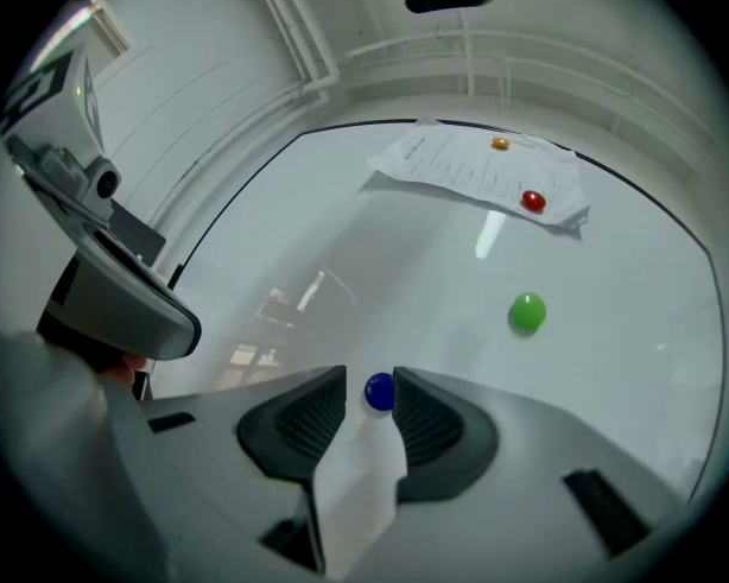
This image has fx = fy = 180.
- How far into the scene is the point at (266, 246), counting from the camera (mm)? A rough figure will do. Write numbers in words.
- Two hundred fifty-nine millimetres
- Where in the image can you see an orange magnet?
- (499, 141)
